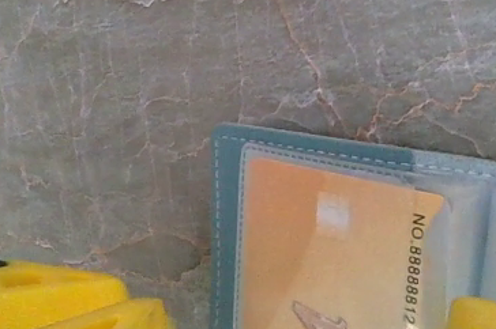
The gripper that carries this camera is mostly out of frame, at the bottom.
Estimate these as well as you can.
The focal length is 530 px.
L/R offset to the card seen at x=326, y=317 from the tips? -> 0.5 cm right
Please tell me the depth of the card seen at x=326, y=317 as seen from the camera. -> 13.3 cm
